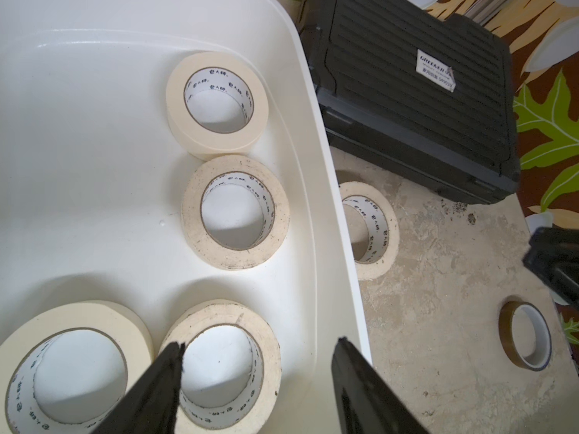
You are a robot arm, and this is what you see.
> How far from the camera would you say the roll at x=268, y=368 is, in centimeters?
about 24.9 cm
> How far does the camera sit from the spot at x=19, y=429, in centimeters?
about 17.2 cm
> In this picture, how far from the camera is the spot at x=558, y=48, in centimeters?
about 52.1 cm
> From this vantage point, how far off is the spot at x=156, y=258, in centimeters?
about 26.0 cm
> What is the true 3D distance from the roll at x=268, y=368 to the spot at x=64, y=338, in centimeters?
about 18.9 cm
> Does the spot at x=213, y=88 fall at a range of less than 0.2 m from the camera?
no
